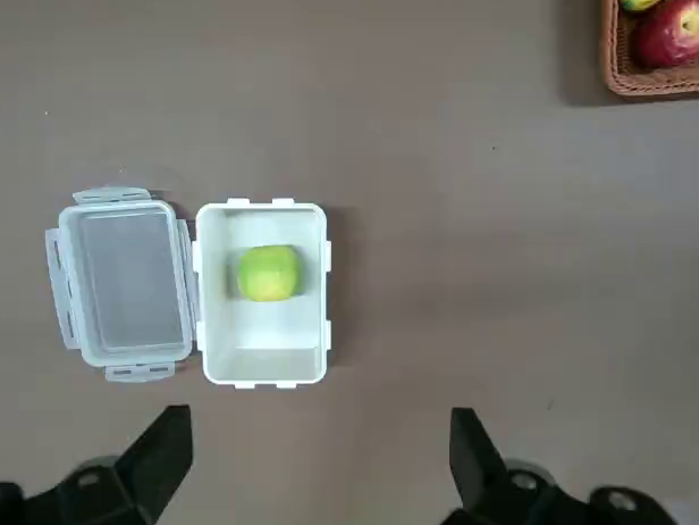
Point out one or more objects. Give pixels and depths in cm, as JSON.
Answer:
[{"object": "white plastic box", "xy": [266, 367], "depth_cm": 57.4}, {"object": "apple", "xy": [268, 273], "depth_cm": 52.1}]

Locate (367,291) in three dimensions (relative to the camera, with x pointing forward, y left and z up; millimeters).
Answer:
(629, -25, -42)

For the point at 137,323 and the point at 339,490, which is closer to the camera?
the point at 137,323

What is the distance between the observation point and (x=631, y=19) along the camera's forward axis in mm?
586

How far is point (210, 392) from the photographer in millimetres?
639

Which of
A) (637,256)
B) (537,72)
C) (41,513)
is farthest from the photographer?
(637,256)

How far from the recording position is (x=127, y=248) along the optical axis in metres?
0.607

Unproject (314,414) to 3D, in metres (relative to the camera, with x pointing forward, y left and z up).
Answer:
(0.651, 0.051, -0.226)

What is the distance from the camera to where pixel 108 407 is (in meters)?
0.636

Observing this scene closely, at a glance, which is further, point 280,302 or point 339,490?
point 339,490

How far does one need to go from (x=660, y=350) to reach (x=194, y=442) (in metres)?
0.716

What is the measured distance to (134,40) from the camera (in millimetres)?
570

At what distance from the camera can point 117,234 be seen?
0.604m

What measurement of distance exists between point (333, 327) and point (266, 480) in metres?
0.261

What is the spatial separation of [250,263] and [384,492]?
0.421 metres

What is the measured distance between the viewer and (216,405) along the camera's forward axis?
642mm

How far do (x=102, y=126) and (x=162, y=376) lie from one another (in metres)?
0.347

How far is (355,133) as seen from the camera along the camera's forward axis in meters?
0.598
